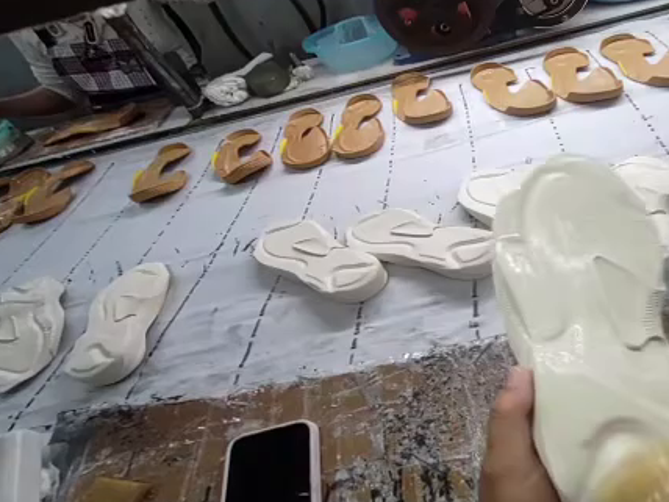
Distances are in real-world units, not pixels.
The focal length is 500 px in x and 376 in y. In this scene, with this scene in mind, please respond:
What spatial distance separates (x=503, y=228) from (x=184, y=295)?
1.941 feet

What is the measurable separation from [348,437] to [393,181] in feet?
1.605

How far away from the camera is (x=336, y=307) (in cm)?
59.8

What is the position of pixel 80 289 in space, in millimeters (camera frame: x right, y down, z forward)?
(-358, 77, 870)

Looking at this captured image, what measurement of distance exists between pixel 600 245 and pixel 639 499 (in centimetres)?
14.3

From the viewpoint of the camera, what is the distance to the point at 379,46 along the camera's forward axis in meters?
1.143

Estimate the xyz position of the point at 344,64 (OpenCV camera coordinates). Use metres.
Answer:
(0.030, -0.563, 1.173)

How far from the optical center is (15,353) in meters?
0.773

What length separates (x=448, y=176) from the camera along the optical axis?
70.9 centimetres

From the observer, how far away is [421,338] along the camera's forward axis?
0.499 metres

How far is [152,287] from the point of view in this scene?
770 millimetres

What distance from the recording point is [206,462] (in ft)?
1.549

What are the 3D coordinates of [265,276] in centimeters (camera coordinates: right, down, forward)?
(-8.3, 4.5, 70.2)

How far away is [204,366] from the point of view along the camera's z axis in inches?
24.16

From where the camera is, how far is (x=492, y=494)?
18.0 centimetres

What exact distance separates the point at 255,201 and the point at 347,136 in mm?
222

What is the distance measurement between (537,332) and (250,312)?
49.2cm
